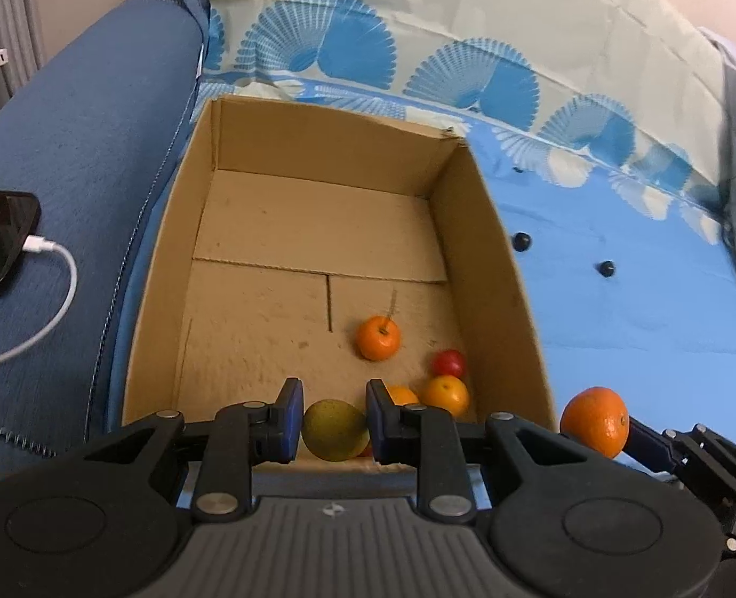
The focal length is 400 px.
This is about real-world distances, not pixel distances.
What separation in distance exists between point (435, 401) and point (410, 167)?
0.27 meters

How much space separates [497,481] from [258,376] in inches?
10.46

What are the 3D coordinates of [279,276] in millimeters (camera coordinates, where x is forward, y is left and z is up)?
(373, 85, 22)

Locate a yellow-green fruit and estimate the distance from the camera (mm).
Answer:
(335, 430), 133 mm

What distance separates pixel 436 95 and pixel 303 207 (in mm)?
385

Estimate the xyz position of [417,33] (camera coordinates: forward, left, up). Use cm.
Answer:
(54.1, -8.9, 43.2)

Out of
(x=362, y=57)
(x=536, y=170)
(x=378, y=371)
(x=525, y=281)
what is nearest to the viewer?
(x=378, y=371)

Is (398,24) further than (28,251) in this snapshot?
Yes

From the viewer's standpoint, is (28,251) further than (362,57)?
No

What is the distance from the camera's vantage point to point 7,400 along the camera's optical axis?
0.15m

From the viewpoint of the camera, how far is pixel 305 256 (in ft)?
1.28

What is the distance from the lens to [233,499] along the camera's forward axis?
6.0cm

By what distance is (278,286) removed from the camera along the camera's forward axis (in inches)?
14.44

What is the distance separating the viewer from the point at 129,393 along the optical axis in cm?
18.4

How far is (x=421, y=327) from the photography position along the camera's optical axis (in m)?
0.39

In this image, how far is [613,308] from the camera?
52.1cm

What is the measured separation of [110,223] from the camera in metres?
0.27

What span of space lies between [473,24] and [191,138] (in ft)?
1.72
